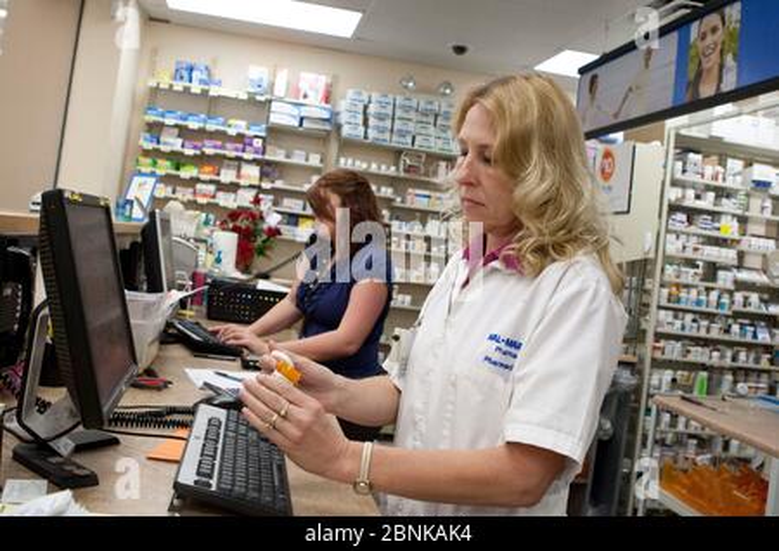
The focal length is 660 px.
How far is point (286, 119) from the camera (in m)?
6.56
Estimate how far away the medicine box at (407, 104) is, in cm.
673.0
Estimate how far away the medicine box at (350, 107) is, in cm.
657.4
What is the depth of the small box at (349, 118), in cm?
658.0
